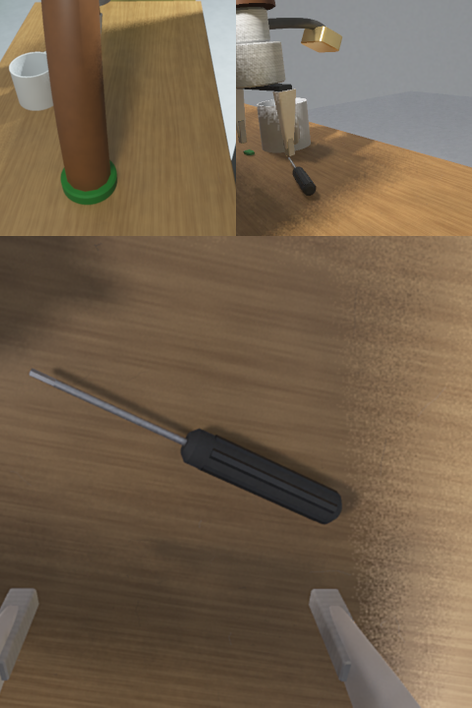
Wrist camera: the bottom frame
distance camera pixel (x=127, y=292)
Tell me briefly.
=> The depth of pixel (x=127, y=292) is 152 millimeters.
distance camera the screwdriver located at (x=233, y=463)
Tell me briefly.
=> The depth of the screwdriver located at (x=233, y=463) is 171 millimeters.
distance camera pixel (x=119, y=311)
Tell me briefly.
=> The depth of pixel (x=119, y=311) is 155 millimeters.
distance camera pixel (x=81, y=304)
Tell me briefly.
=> The depth of pixel (x=81, y=304) is 151 millimeters.
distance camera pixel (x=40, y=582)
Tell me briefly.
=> The depth of pixel (x=40, y=582) is 203 millimeters.
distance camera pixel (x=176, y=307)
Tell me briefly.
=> The depth of pixel (x=176, y=307) is 158 millimeters.
